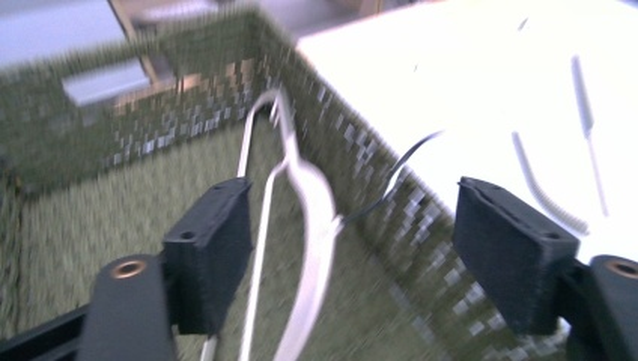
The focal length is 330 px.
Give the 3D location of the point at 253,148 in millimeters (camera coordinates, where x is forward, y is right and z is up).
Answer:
(339, -68, 34)

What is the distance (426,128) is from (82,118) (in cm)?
33.3

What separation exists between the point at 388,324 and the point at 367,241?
0.061 meters

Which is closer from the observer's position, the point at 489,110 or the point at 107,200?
the point at 107,200

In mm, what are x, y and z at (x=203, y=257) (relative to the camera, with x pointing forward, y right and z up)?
(67, -24, -16)

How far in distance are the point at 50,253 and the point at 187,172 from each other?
0.418ft

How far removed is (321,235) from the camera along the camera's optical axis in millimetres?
170

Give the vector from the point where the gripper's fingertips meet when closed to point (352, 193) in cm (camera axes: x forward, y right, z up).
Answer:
(12.7, 1.5, -0.2)

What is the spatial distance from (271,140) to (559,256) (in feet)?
0.984

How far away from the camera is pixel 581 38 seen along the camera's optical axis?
0.470 meters

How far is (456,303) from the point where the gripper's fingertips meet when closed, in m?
0.110

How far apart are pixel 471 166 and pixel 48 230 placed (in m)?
0.394

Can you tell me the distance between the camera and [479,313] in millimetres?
164

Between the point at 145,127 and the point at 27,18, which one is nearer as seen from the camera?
the point at 145,127

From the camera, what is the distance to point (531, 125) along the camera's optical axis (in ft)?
1.175

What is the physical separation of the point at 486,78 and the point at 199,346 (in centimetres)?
42.8

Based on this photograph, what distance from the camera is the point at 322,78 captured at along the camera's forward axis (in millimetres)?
218

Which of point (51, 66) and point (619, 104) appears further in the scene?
point (619, 104)

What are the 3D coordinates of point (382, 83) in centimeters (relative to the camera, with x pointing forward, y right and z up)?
(41.2, 8.0, 12.3)

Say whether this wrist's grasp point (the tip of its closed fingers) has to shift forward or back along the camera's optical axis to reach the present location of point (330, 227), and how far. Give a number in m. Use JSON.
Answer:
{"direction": "forward", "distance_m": 0.057}

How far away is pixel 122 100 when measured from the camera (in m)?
0.290

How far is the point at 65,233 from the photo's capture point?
0.281 metres

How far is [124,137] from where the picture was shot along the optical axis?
1.017 ft

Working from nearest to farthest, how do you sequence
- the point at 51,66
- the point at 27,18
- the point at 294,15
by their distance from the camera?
1. the point at 51,66
2. the point at 27,18
3. the point at 294,15

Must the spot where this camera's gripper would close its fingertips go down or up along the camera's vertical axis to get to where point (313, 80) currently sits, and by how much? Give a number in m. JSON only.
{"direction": "up", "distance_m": 0.077}

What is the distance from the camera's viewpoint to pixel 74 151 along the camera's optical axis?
29.6cm

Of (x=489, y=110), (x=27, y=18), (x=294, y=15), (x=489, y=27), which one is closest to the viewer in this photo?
(x=489, y=110)
